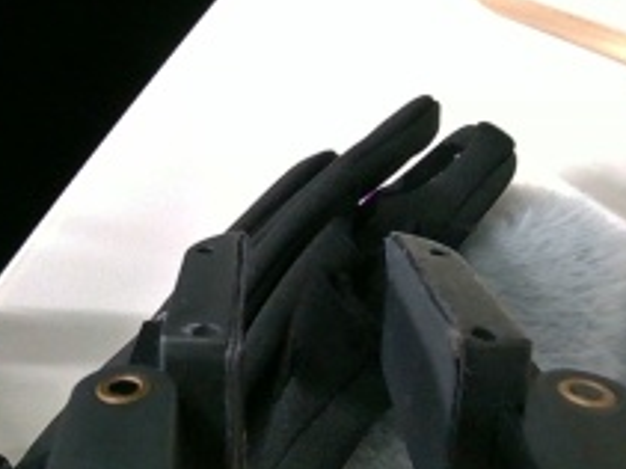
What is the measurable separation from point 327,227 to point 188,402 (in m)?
0.11

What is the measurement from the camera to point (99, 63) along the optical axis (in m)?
0.86

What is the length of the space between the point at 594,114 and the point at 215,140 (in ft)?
0.44

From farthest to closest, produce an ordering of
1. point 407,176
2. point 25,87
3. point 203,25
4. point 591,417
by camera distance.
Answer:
point 25,87 → point 203,25 → point 407,176 → point 591,417

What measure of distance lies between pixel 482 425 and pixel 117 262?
213mm

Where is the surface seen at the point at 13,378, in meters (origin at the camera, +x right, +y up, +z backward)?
(-0.128, -0.062, -0.265)

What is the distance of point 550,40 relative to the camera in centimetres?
18.1

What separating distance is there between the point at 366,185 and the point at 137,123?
0.326 feet

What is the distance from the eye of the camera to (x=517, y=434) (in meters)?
0.07

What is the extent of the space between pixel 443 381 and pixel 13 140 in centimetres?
89.2

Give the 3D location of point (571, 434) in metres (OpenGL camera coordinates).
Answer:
(0.024, -0.019, -0.064)

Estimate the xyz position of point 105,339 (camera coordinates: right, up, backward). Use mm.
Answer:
(-92, -47, -278)

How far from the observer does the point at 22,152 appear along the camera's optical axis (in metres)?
0.86

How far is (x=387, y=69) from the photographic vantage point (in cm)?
26.3

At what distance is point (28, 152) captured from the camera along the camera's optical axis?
866 millimetres

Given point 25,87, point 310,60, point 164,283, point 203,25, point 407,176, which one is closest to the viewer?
point 407,176

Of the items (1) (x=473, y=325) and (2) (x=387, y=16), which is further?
(2) (x=387, y=16)

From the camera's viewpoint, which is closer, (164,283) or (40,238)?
(40,238)

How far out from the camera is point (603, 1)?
14.2 cm

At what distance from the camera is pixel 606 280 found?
195mm

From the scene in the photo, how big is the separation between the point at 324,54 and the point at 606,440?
0.688 ft

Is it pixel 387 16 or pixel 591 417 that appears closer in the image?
pixel 591 417

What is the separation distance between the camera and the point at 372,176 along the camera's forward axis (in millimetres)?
185
